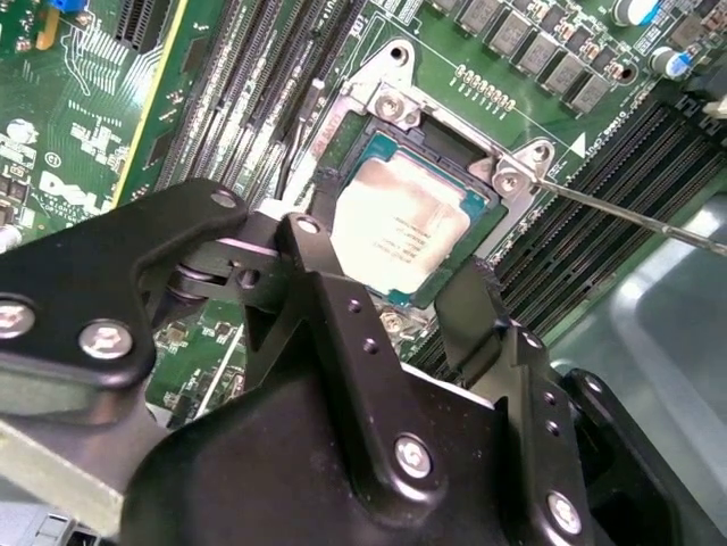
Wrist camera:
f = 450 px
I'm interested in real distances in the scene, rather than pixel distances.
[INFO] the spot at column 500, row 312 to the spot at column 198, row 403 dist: 158 millimetres
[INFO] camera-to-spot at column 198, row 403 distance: 216 millimetres
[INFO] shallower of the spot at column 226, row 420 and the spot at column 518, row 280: The spot at column 226, row 420
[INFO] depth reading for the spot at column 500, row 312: 121 millimetres
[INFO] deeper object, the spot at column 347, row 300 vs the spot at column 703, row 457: The spot at column 703, row 457
